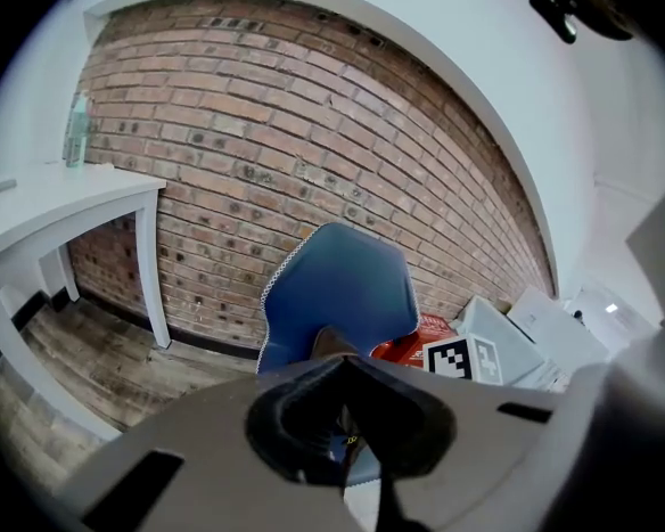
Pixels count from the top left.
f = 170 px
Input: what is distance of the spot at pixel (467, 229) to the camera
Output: 67.7 centimeters.
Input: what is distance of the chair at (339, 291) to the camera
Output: 44.1 centimeters.
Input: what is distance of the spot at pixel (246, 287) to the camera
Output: 62.6 centimeters.
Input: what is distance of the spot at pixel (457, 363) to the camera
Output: 15.1 centimeters.
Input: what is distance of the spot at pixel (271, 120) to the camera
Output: 39.8 centimeters.
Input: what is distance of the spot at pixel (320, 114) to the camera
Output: 41.1 centimeters.
